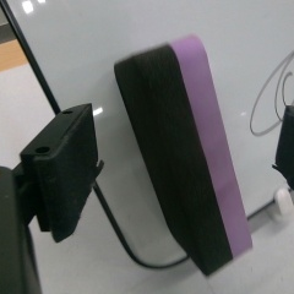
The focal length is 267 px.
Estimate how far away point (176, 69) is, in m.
0.107
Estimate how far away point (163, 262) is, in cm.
17.2
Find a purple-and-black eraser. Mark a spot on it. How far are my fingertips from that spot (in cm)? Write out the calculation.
Where the fingertips would meet: pixel (183, 135), depth ≈ 10.8 cm
Purple-and-black eraser: pixel (188, 159), depth ≈ 11.7 cm
Ahead = object depth - fingertip depth = 11.7 - 10.8 = 0.9 cm
Right of the fingertips ≈ 0.2 cm
Down from the fingertips ≈ 1.0 cm
Straight-line distance = sqrt(ahead^2 + right^2 + down^2) = sqrt(0.9^2 + 0.2^2 + 1.0^2) = 1.4 cm
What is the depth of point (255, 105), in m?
0.179
